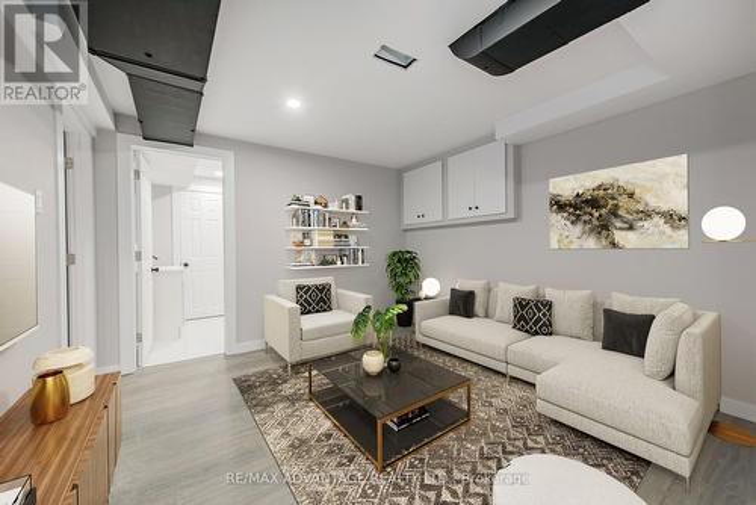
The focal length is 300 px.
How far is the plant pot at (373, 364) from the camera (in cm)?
214.5
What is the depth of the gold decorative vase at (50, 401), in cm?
131.0
